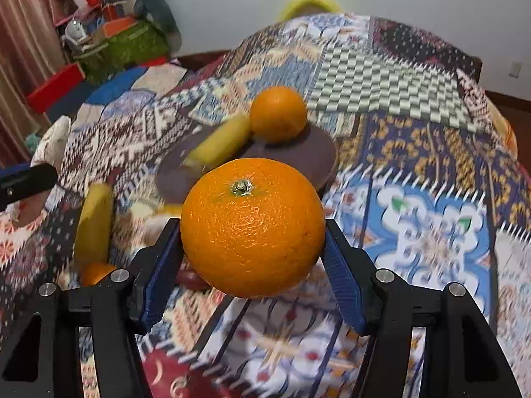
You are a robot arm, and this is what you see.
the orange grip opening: 0.058 metres.
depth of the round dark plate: 0.264 metres.
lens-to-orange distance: 0.091 metres.
